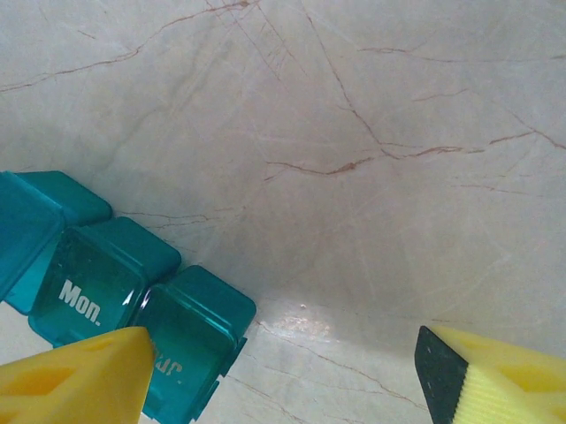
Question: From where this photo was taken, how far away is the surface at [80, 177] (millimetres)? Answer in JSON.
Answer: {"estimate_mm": 118}

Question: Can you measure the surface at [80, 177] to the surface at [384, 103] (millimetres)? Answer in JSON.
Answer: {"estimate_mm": 101}

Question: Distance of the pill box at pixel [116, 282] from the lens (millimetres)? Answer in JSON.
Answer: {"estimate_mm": 94}

